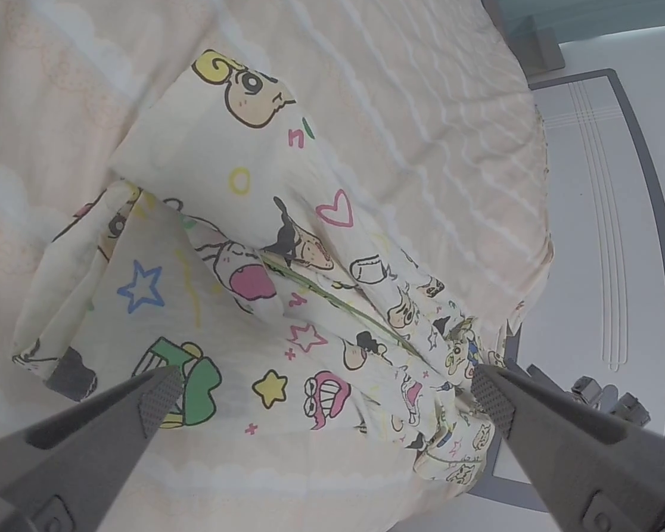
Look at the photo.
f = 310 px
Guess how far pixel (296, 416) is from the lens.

about 18.8 cm

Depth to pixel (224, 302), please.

about 15.6 cm

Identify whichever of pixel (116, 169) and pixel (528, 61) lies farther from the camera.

pixel (528, 61)

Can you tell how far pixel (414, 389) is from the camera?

about 28.4 cm

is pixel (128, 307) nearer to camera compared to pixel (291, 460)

yes

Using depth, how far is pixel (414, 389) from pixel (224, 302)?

about 20.9 cm

